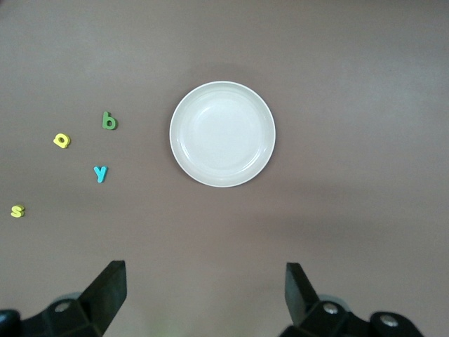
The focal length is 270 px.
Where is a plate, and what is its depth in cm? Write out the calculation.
Position in the image: (222, 126)
Edge pixels: (222, 81), (222, 187)
Size in the image = 187 - 81 = 106 px
Real size ≈ 19.8 cm
Distance = focal length · real size / size in the image = 270 · 19.8 / 106 = 50.4 cm
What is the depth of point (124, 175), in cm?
54.7
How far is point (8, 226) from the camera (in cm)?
56.5
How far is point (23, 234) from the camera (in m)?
0.57
